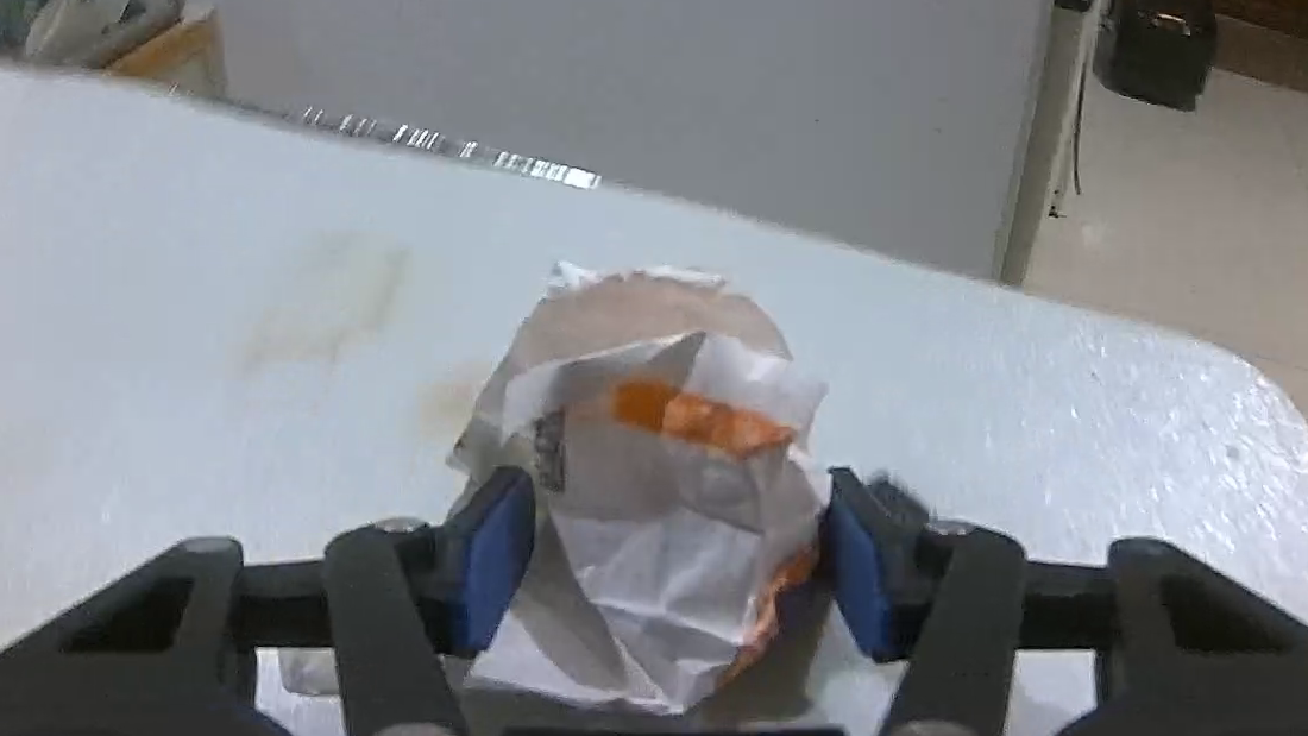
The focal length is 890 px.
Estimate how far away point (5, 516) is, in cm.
16.7
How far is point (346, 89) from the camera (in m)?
1.086
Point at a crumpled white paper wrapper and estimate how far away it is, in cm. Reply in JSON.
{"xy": [665, 492], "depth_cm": 12.0}
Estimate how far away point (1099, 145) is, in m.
1.779
